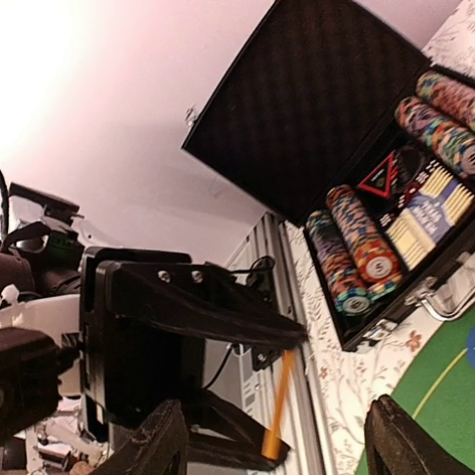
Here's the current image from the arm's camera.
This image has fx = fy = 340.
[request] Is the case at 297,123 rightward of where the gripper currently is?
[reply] yep
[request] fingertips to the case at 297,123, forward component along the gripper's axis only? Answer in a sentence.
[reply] For the fingertips to be even with the case at 297,123, the arm must advance 397 mm.
